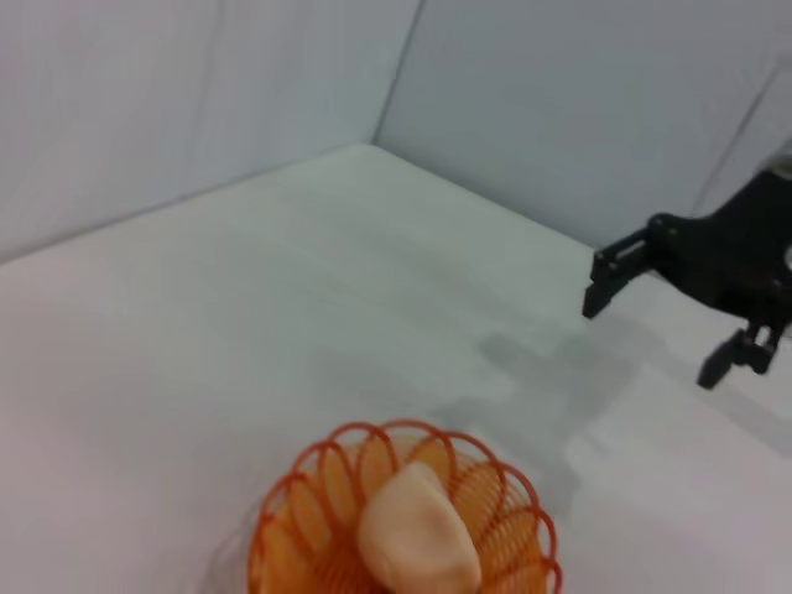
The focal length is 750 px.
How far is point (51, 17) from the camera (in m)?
0.422
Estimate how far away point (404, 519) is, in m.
0.334
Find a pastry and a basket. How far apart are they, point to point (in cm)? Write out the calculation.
Pastry: at (420, 536), depth ≈ 33.0 cm
Basket: at (309, 520), depth ≈ 35.1 cm
Difference in the image plane ≈ 5.0 cm
Depth difference = 35.1 - 33.0 = 2.1 cm
Straight-line distance = √(difference in the image plane² + depth difference²) = √(5.0² + 2.1²) = 5.4 cm
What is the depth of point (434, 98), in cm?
90.8
